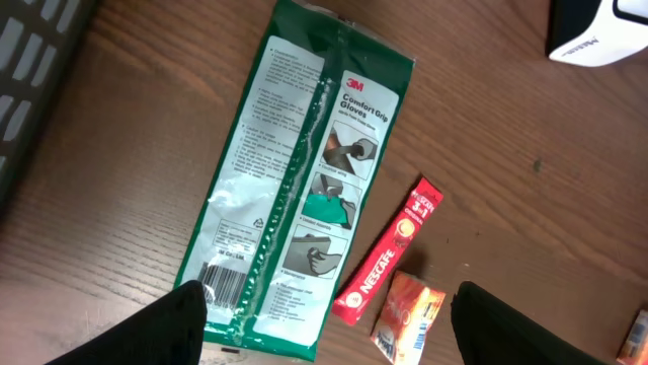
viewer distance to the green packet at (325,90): 28.4 cm
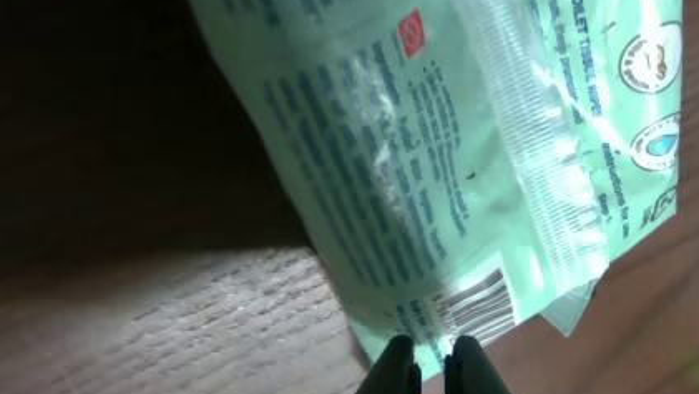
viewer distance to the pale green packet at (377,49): 7.0 cm
